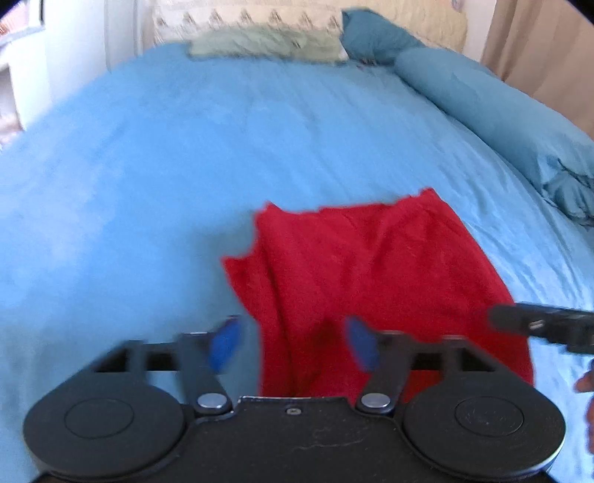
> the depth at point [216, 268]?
22.7 centimetres
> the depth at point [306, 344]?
16.5 centimetres
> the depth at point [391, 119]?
53.5 centimetres
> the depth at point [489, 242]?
30.6 centimetres
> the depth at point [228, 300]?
20.9 centimetres
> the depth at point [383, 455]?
4.3 centimetres
